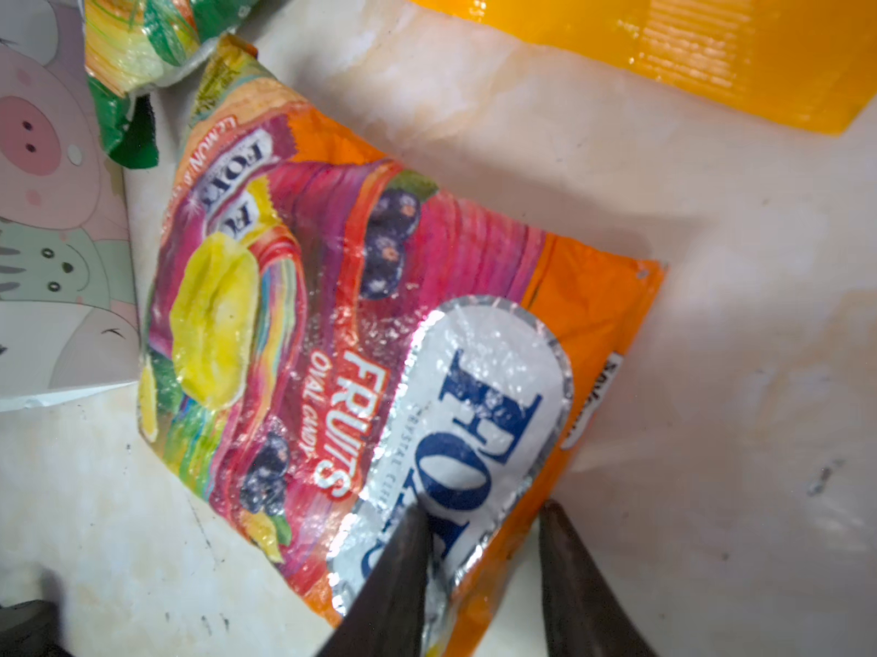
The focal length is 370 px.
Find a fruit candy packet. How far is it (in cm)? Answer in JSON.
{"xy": [342, 340], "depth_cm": 8.5}
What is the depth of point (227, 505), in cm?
10.5
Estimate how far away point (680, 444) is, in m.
0.084
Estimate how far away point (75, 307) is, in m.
0.158
